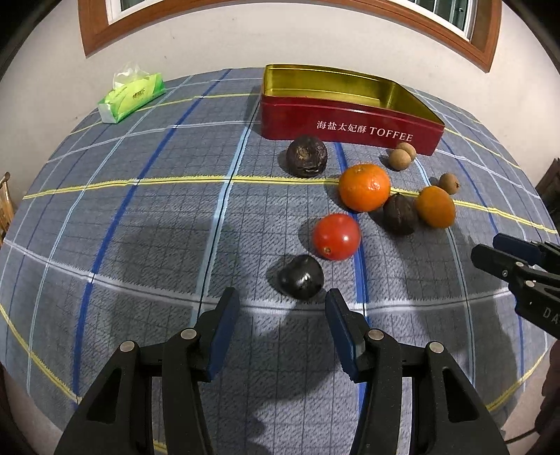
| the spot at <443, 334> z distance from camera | 11.3 centimetres |
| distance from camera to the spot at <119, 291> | 12.6 centimetres |
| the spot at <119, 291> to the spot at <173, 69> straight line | 72.5 centimetres |
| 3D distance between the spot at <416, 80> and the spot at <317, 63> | 37.2 centimetres |
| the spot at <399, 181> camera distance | 19.2 centimetres |
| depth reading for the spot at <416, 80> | 50.3 centimetres |
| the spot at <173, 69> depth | 47.8 centimetres |
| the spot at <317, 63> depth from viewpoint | 50.7 centimetres |
